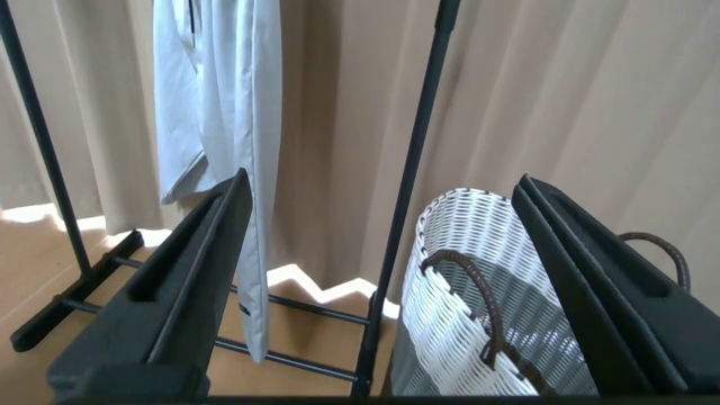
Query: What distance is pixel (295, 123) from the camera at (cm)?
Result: Approximately 80.3 centimeters.
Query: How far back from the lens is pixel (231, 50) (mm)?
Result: 386 millimeters.
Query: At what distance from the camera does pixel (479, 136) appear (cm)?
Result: Maybe 70.2 centimeters.
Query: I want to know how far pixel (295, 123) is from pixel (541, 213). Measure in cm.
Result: About 70.5 centimeters apart.
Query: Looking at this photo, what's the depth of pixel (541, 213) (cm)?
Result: Looks like 15.7 centimeters.
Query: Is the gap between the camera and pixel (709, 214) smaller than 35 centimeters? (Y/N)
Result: N
